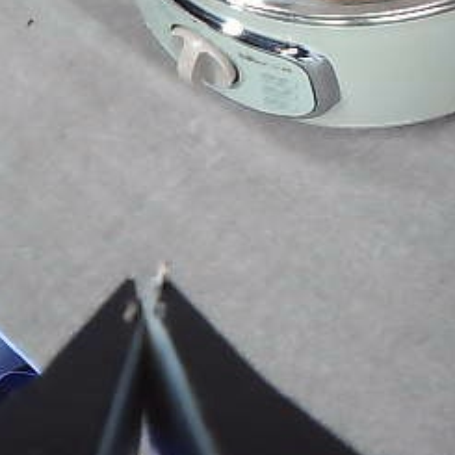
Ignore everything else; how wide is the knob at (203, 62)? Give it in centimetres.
3.8 centimetres or so.

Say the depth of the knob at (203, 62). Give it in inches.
I'd estimate 15.5 inches.

